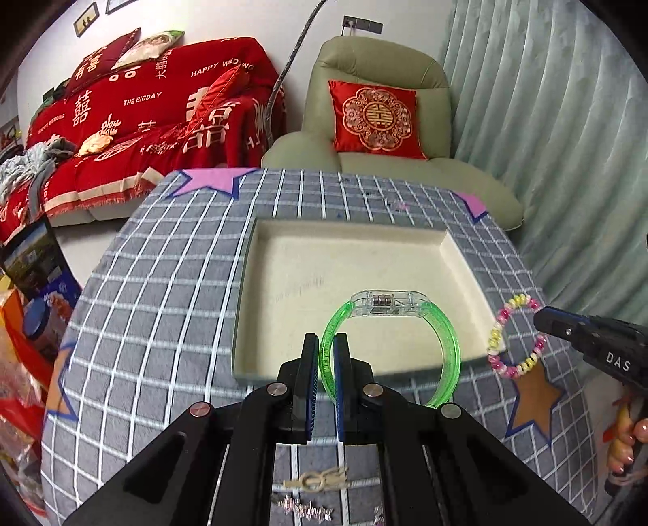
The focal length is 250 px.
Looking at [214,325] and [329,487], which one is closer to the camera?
[329,487]

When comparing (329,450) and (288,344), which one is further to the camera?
(288,344)

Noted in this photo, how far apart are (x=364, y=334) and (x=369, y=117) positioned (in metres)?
0.963

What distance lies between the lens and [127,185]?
2.508 feet

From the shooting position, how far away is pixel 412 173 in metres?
0.837

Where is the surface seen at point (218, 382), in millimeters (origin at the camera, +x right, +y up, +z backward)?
(-100, -98, -202)

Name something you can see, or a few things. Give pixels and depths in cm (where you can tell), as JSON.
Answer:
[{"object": "grey checked table", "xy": [162, 283], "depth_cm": 26.5}, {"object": "red-draped sofa", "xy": [162, 100], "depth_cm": 95.9}, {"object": "green bangle", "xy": [445, 340]}, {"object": "shallow cream tray", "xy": [259, 242], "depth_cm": 32.2}]

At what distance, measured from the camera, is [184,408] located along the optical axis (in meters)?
0.178

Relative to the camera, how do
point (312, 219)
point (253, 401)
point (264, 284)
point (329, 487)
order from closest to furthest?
point (253, 401), point (329, 487), point (264, 284), point (312, 219)

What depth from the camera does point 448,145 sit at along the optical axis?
1088 millimetres

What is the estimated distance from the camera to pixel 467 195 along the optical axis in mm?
551

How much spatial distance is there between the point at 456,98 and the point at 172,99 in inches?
64.60

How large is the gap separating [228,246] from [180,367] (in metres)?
0.176

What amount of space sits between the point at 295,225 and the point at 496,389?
1.095ft

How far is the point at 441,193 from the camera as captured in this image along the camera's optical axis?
20.76 inches

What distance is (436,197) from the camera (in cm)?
50.7

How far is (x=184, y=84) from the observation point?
945 millimetres

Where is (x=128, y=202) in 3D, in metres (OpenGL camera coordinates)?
(-0.910, 0.342, -0.839)
